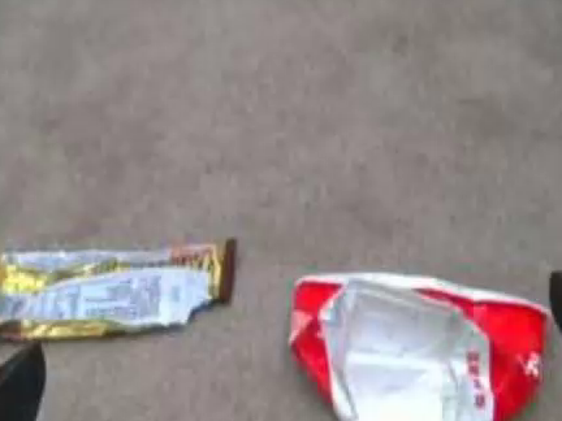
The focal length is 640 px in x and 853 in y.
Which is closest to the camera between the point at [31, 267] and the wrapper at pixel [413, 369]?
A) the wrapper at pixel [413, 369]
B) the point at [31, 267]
A
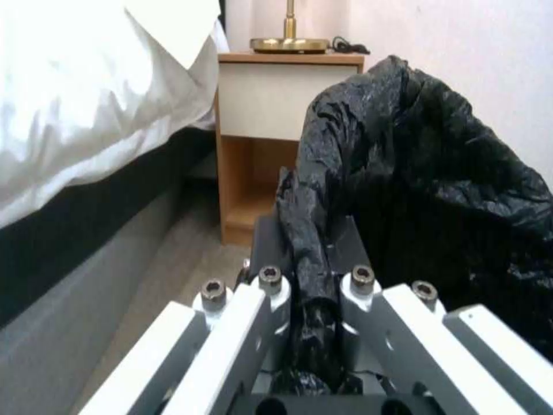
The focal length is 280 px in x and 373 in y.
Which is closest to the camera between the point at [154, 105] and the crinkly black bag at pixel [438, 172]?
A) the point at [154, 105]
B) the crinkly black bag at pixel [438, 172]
B
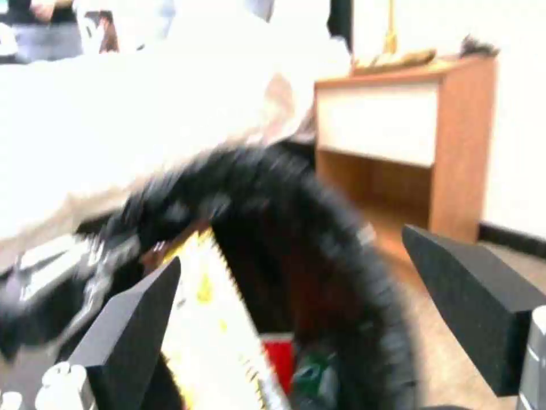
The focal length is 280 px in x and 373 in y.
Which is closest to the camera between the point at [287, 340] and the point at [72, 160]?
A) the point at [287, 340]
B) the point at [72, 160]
A
